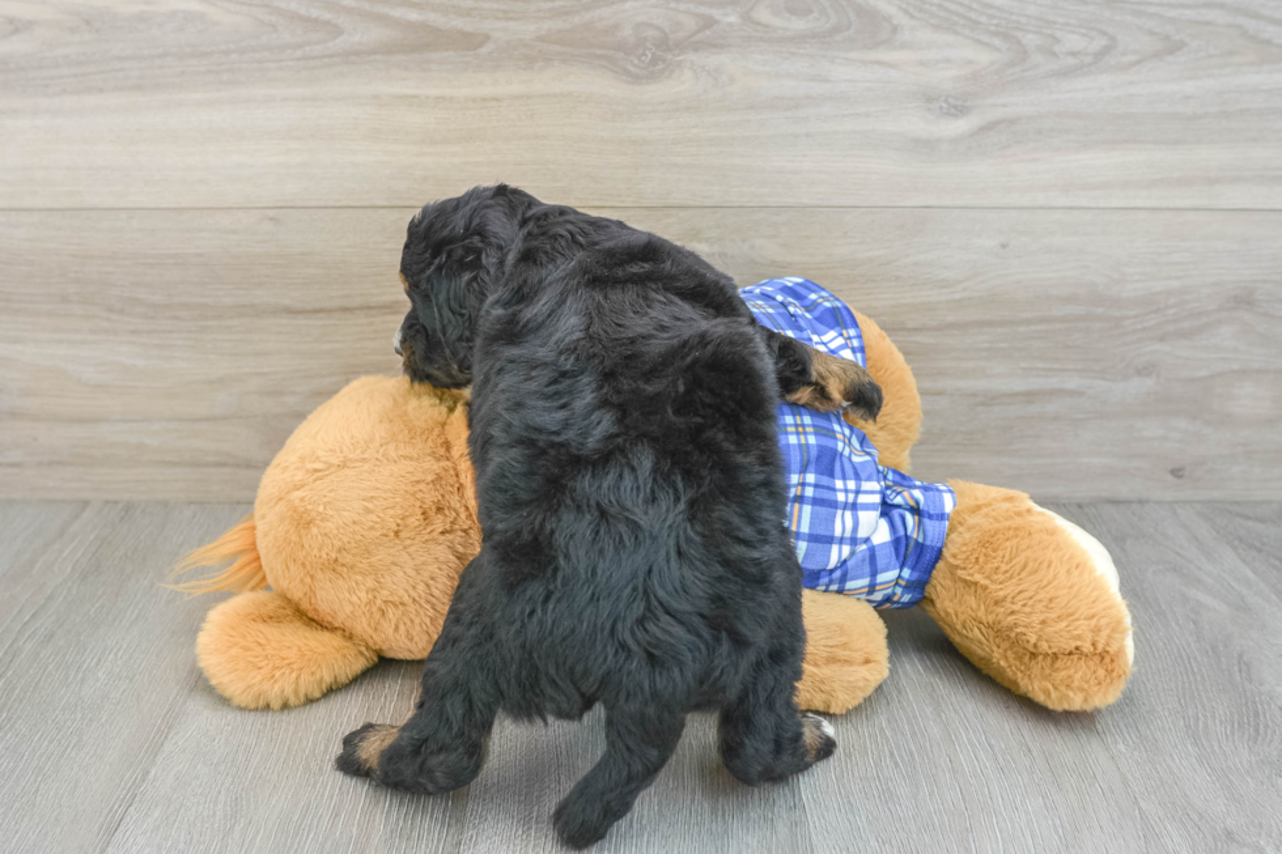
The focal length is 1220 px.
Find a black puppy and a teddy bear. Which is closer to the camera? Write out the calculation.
Black puppy: pixel (605, 500), depth: about 52.5 cm
Teddy bear: pixel (419, 527), depth: about 65.7 cm
Compare the depths: 52.5 < 65.7
Closer to the camera: black puppy
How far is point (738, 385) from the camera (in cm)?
54.2
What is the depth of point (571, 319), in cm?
56.2
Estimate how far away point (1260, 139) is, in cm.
76.0
